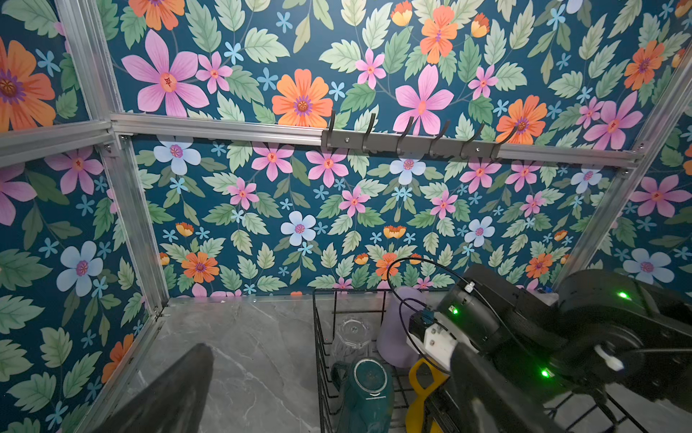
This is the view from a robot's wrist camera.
what's the side-to-side gap from the fingers to the yellow mug seen at (424, 393)
(in inches) Format: JSON Positive means right. -> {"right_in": 4.4}
Looking down the gripper's axis, how far ahead of the tips is the yellow mug seen at (424, 393), in inches? Format: JSON -> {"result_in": 4.5}
If I want the fingers aimed exactly at the dark green mug seen at (361, 379), how do I shift them without going forward, in inches? Format: JSON Use signs: + is right and up. -> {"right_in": 1.5, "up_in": -9.6}
How much approach distance remains between the fingertips and the dark green mug seen at (361, 379), in inches? Format: JSON -> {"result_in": 5.4}
